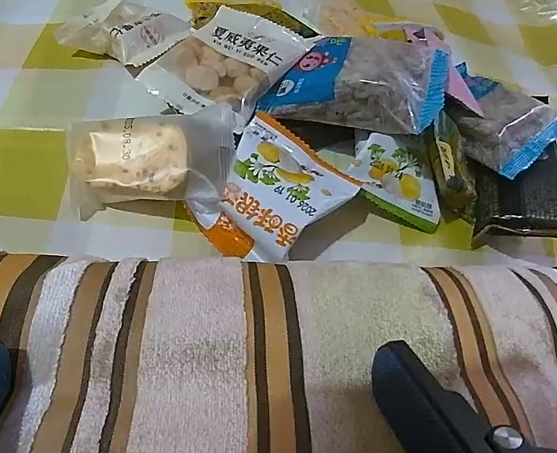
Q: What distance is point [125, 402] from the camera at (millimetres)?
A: roughly 98 mm
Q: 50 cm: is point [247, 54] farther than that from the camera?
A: no
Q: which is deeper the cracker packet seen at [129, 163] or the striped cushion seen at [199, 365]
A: the cracker packet
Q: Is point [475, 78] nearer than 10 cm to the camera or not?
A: no
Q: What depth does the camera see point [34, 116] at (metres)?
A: roughly 0.214 m
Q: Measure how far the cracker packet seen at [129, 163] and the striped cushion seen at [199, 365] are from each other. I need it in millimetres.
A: roughly 109 mm
